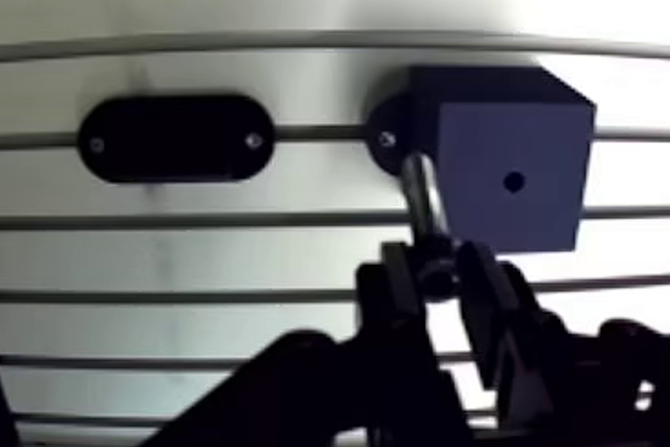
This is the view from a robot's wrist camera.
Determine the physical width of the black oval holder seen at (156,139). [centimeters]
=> about 4.4 cm
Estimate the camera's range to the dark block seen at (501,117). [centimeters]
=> about 29.5 cm
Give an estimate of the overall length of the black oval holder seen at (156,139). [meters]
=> about 0.103 m
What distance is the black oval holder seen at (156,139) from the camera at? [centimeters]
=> about 34.9 cm
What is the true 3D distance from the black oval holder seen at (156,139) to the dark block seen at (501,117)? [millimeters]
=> about 169 mm
